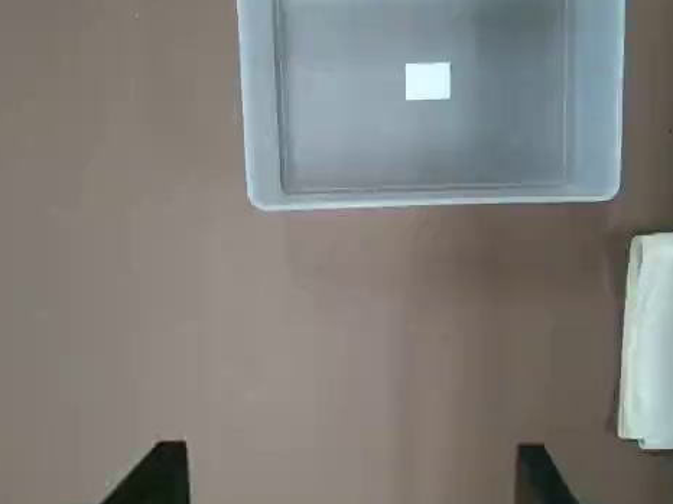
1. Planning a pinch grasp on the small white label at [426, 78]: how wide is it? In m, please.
0.044 meters, roughly.
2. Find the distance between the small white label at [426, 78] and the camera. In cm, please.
It's 57.1 centimeters away.
